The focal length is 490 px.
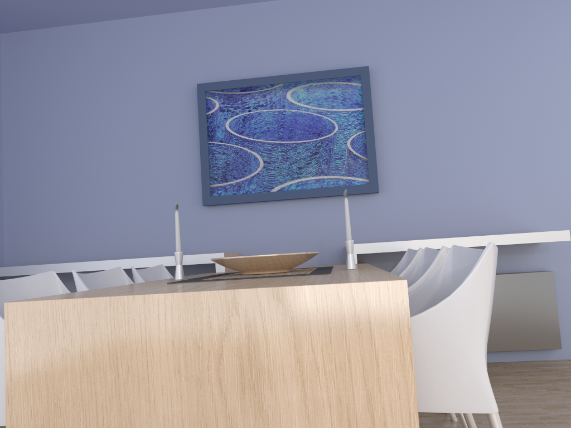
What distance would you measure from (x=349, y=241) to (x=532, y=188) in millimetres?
1913

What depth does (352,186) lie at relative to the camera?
3438mm

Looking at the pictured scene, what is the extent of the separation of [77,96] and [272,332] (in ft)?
10.8

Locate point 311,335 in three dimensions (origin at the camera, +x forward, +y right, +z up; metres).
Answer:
(1.16, 0.06, -0.28)

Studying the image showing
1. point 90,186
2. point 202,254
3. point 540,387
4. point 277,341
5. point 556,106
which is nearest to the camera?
point 277,341

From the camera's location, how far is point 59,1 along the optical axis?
3.52 m

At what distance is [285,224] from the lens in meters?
3.54

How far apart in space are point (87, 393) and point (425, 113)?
2948 millimetres

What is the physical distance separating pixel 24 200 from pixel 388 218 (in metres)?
2.75

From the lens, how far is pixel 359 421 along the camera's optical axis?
1130 mm

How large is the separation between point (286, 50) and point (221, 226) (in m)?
1.38

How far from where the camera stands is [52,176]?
12.4ft

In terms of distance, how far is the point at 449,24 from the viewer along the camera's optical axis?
11.6ft

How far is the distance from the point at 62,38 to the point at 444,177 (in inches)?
122

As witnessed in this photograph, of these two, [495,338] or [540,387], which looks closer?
[540,387]

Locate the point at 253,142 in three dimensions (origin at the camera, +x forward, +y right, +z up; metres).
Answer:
(3.55, -0.23, 0.51)

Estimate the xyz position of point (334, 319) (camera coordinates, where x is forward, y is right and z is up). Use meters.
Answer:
(1.16, 0.11, -0.25)

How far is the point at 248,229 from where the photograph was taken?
11.7 feet

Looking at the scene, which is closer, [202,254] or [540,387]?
[540,387]

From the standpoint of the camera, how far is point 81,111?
3798 millimetres

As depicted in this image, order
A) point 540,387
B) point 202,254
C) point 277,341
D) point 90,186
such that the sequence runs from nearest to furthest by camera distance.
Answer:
1. point 277,341
2. point 540,387
3. point 202,254
4. point 90,186

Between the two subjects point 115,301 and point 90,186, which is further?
point 90,186

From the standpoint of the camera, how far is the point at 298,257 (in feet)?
6.84
